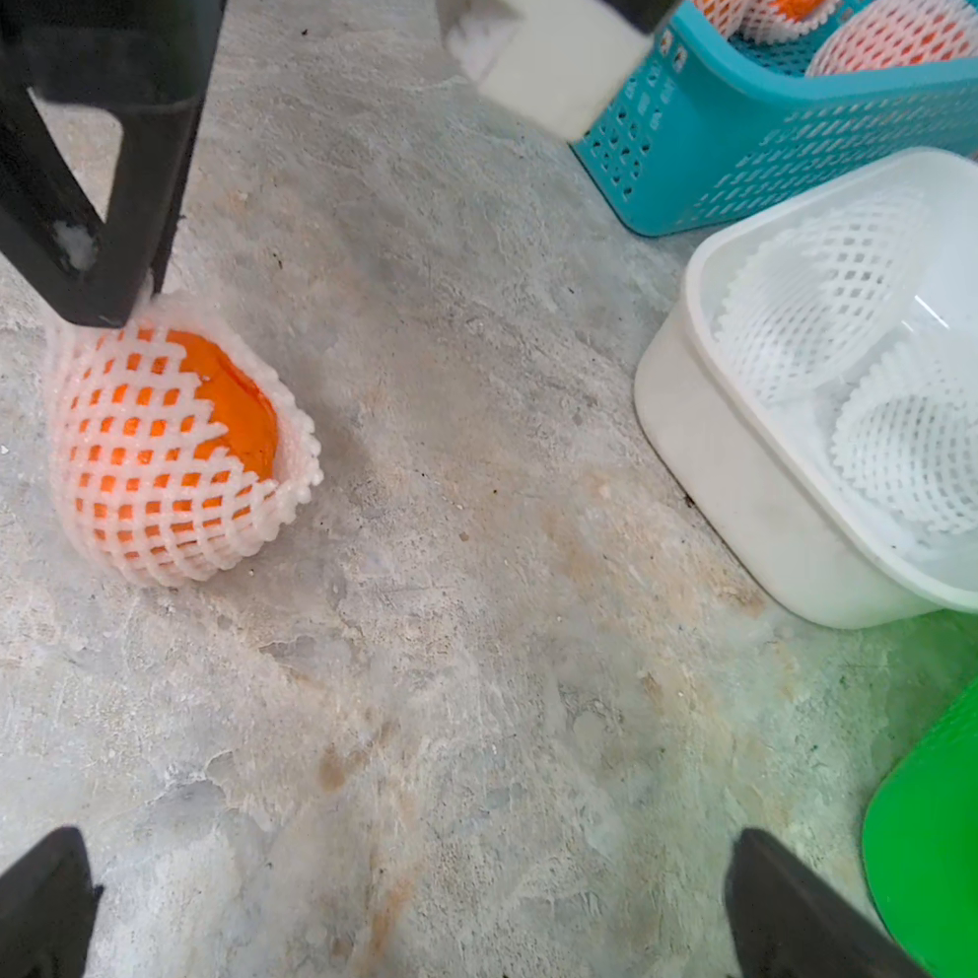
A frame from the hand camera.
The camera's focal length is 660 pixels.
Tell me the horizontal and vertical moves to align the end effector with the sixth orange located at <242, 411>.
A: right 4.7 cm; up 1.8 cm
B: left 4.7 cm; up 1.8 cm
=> B
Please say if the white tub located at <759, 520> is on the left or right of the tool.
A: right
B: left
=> A
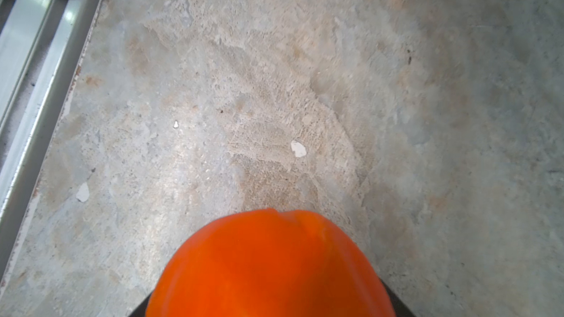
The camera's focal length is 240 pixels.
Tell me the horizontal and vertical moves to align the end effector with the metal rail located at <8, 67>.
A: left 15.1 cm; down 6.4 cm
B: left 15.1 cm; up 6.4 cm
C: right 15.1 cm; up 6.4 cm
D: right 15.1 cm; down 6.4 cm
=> B
